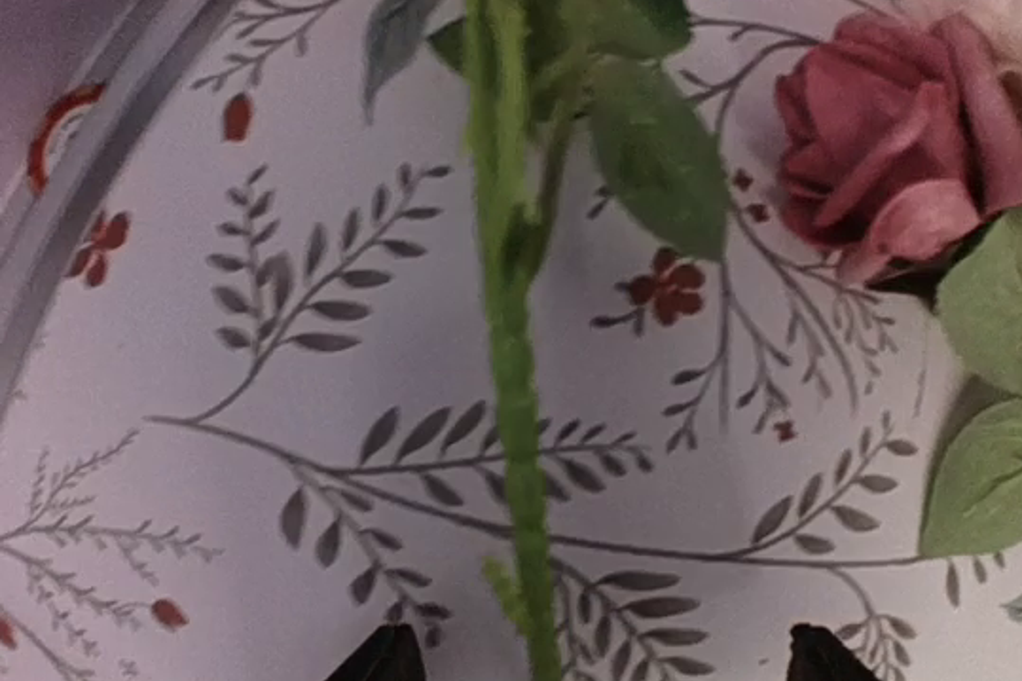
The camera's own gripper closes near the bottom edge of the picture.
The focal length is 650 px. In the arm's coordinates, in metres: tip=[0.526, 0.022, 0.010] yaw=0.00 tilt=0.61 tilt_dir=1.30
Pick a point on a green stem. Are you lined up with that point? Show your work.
Green stem: at (514, 460)
Where the gripper would land, going straight down: (593, 644)
Error right in the picture ≈ -0.013 m
Error up in the picture ≈ 0.033 m
Picture right, in the arm's axes = (cos(yaw), sin(yaw)) = (cos(0.00), sin(0.00)) = (1.000, 0.000)
Picture up, in the arm's axes = (-sin(yaw), cos(yaw)) = (0.000, 1.000)
Move = error right × picture right + error up × picture up = -0.013 × (1.000, 0.000) + 0.033 × (0.000, 1.000) = (-0.013, 0.033) m
New position = tip + move = (0.526, 0.022) + (-0.013, 0.033) = (0.513, 0.055) m
Length of the move = √((-0.013)² + 0.033²) = 0.035 m
Lined up (within 0.02 m)? 0.035 ≥ 0.02, so no
